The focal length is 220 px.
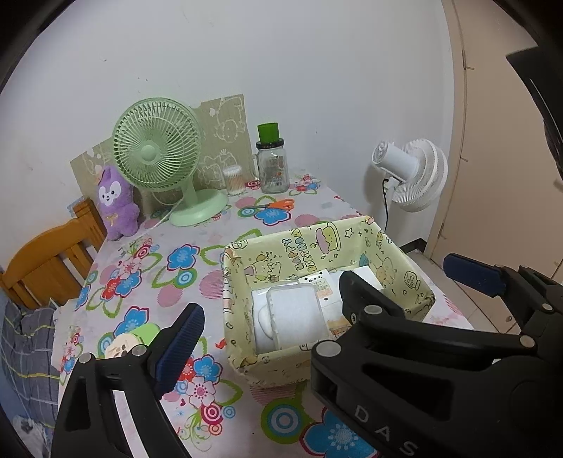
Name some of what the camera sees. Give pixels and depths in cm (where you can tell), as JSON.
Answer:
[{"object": "yellow cartoon-print box", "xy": [408, 278], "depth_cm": 20.0}, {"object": "cotton-swab jar", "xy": [234, 180], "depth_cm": 57.5}, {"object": "wooden chair", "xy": [46, 261]}, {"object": "green lid", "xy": [269, 133], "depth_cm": 47.9}, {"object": "clear plastic case", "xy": [296, 314]}, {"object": "white fan", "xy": [412, 173], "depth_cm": 62.8}]

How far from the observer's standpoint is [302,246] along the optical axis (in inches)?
10.97

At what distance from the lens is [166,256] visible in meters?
0.42

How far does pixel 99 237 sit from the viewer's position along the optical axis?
1.736 ft

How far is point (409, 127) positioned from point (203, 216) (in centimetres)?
90.9

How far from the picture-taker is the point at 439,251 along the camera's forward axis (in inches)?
45.62

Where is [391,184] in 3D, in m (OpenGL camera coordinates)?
(0.381, 0.218, -0.683)

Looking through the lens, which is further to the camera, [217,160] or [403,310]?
[217,160]

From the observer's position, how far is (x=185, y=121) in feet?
1.10

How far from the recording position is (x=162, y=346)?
7.6 centimetres

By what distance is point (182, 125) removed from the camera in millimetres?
335

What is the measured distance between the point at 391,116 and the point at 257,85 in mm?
550

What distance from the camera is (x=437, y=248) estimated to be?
45.87 inches

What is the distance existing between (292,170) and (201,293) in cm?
51.8

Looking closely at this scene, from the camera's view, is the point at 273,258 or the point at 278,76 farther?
the point at 278,76

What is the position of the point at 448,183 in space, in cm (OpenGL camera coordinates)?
(93.2, 35.8, -92.9)

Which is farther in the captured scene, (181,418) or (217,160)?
(217,160)

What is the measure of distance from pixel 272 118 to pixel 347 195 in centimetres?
43.9
